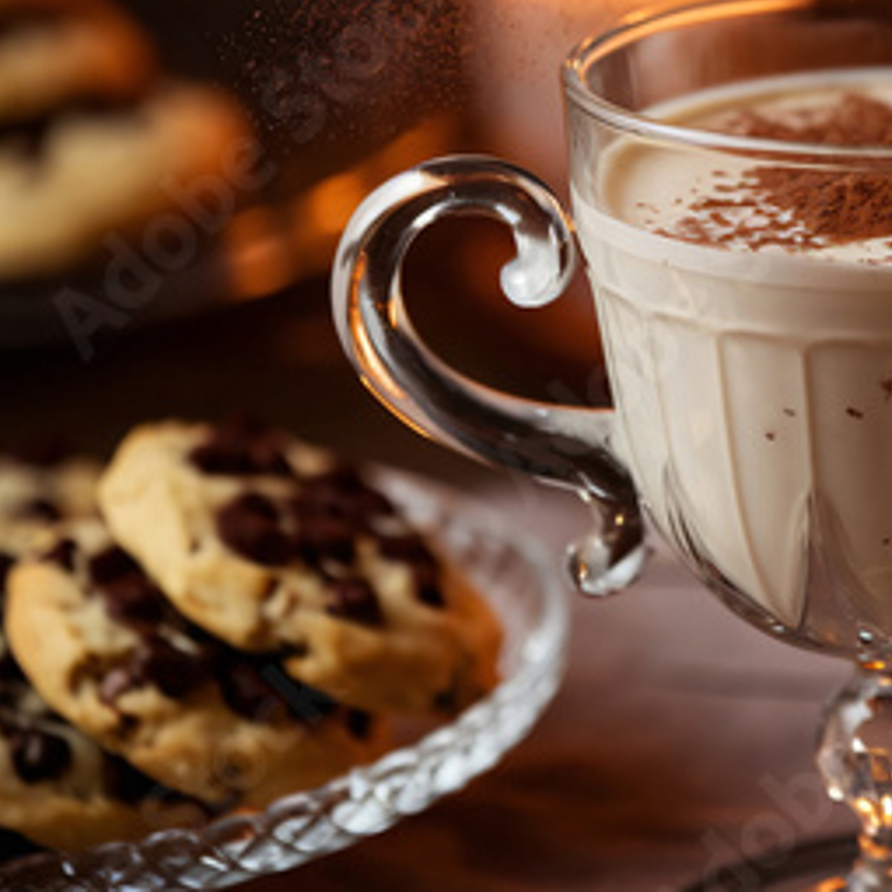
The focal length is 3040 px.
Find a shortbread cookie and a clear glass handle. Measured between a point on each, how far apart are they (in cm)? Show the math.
Shortbread cookie: at (299, 564), depth ≈ 39.7 cm
Clear glass handle: at (463, 397), depth ≈ 37.6 cm
Offset across the image ≈ 3.2 cm
Depth offset = 39.7 - 37.6 = 2.1 cm
Distance = sqrt(offset across the image^2 + depth offset^2) = sqrt(3.2^2 + 2.1^2) = 3.8 cm
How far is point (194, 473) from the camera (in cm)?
40.5
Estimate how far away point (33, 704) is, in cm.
38.6
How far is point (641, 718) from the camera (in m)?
0.441
